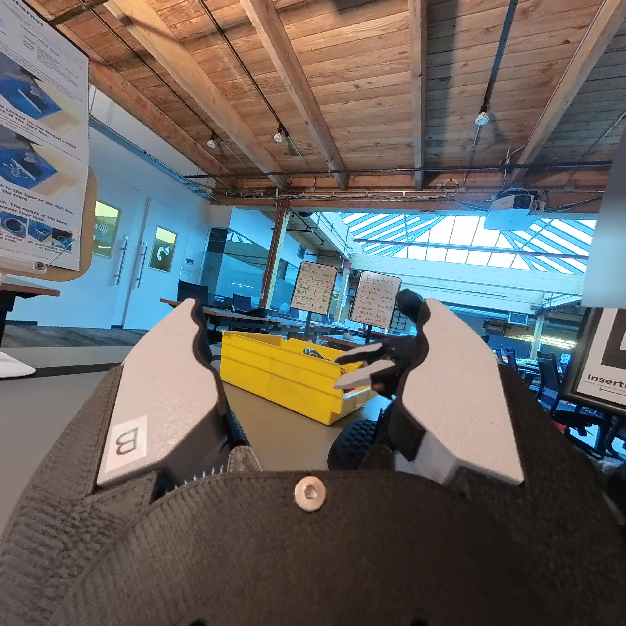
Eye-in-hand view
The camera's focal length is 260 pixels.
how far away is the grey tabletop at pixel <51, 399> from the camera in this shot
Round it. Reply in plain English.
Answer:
Maybe 0.3m.
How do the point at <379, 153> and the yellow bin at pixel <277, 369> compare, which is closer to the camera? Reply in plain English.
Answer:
Should be the yellow bin at pixel <277, 369>.
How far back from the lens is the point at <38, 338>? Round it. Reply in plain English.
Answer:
Looks like 3.1m.
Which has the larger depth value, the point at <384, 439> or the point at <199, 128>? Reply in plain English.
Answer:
The point at <199, 128> is deeper.
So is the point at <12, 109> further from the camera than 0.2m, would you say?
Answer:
Yes.
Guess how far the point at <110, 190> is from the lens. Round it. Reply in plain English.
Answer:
Close to 4.1m.
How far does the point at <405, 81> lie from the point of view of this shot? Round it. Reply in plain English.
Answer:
Somewhere near 2.7m.
